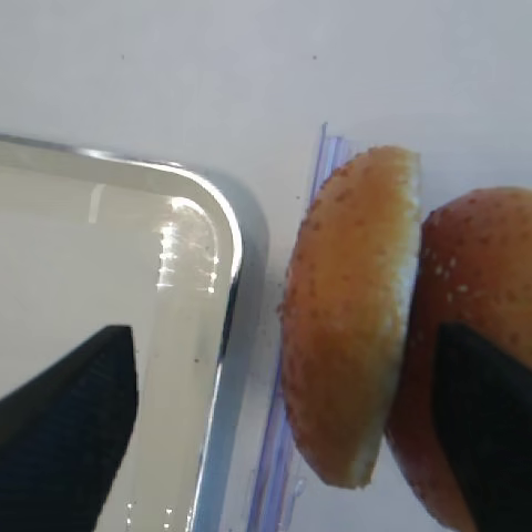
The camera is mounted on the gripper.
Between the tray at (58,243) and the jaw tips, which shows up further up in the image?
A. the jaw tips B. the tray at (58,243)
B
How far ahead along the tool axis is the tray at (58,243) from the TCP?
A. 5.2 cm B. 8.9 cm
B
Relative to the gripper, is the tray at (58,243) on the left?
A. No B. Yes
B
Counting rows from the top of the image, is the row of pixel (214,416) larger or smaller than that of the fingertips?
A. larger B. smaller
A
